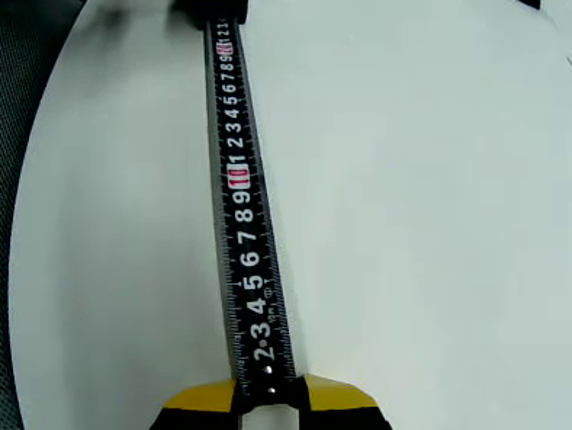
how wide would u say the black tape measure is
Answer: Probably around 2.4 cm.
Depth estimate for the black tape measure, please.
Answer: It's roughly 12.2 cm from the lens.
